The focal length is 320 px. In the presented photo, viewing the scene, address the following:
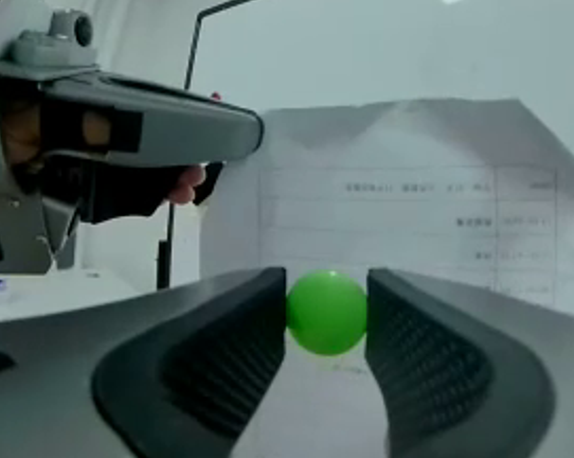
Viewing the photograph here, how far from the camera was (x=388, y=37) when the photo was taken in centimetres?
41.1

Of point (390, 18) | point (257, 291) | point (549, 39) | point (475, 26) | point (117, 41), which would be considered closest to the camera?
point (257, 291)

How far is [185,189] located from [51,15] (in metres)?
0.13

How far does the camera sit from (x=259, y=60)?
55.5 cm

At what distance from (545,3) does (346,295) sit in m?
0.48

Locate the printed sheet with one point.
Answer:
[422,187]

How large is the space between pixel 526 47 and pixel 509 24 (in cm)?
4.3

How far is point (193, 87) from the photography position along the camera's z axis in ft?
2.19

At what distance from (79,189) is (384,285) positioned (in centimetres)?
16.4

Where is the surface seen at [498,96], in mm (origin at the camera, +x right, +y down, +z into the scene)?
(280, -157, 340)

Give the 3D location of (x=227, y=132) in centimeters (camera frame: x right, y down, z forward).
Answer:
(-3.0, -4.7, 15.4)

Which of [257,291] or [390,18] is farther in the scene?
[390,18]

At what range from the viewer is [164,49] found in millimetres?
1406

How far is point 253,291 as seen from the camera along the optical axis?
108 mm

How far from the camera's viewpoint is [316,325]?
0.12 meters

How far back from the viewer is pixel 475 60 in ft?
1.14

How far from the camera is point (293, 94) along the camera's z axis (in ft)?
1.70

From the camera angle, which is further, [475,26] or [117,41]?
[117,41]

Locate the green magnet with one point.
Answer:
(327,308)
